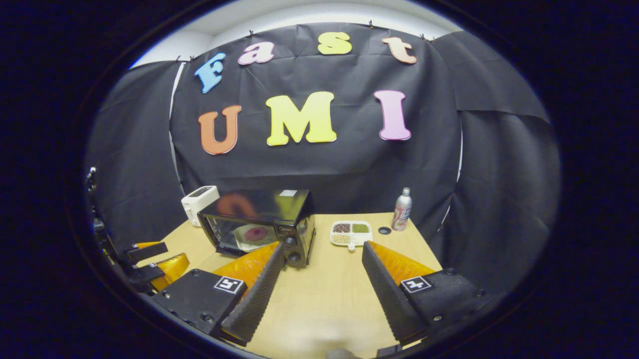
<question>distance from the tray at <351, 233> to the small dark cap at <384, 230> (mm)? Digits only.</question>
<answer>141</answer>
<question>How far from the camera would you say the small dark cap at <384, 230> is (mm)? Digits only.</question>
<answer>576</answer>
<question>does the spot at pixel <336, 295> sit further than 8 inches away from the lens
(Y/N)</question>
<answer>Y</answer>
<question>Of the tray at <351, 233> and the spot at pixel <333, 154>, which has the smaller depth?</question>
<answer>tray at <351, 233></answer>
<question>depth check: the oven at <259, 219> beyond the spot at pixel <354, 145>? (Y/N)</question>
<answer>N</answer>
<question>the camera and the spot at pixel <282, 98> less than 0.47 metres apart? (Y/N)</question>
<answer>N</answer>
